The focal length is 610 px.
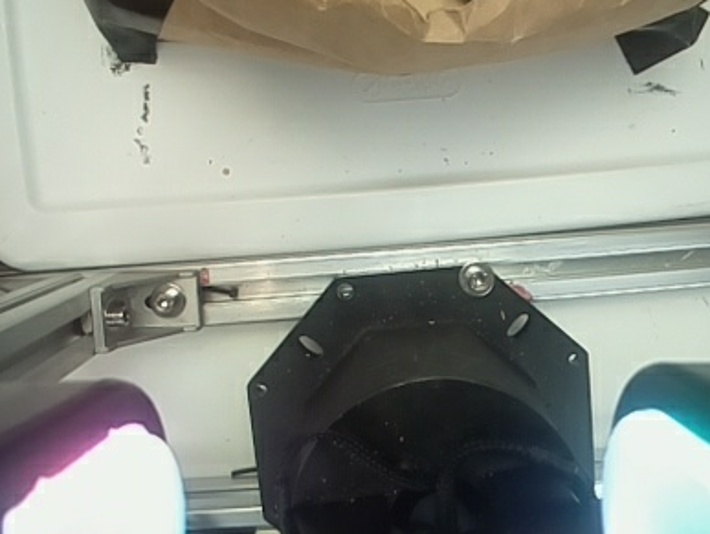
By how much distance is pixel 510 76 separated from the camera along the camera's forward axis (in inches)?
11.19

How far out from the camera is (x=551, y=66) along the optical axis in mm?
284

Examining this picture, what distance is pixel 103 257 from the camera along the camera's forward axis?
0.953 ft

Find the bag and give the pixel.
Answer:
(362,0)

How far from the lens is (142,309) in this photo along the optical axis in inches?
11.55

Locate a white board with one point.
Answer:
[362,153]

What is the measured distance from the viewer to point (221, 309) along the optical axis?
0.981ft

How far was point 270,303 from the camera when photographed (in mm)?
299
